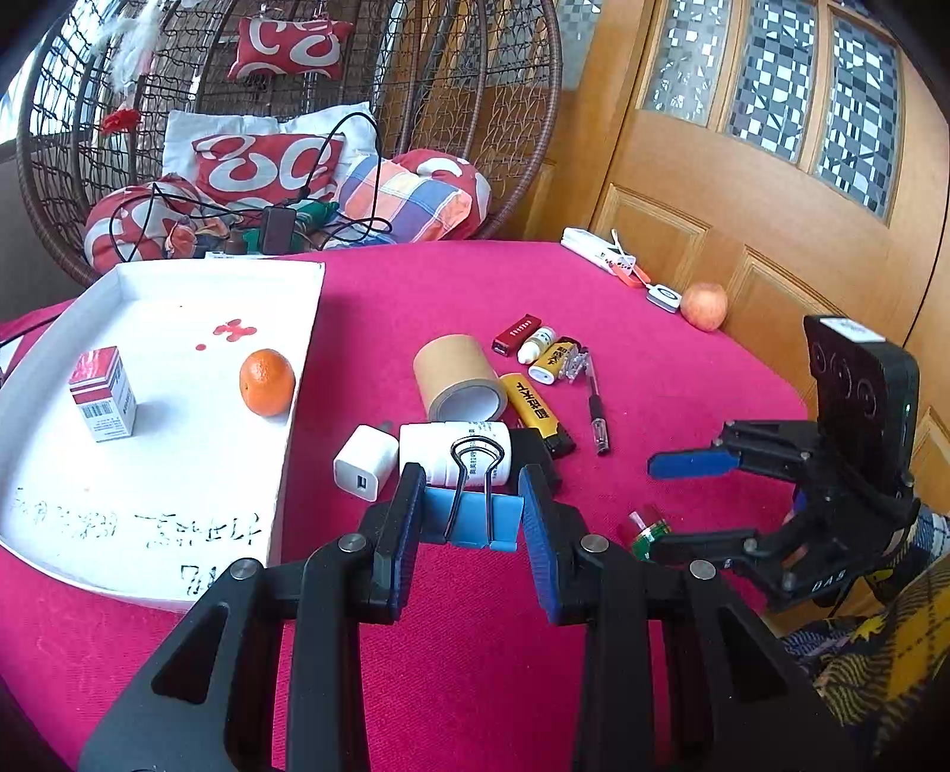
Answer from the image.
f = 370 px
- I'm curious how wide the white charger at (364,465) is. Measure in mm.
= 27
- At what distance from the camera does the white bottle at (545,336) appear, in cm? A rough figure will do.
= 33
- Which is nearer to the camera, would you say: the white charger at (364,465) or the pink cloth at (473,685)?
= pink cloth
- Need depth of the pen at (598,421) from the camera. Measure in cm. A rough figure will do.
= 27
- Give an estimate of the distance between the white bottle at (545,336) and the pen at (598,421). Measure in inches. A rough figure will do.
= 4
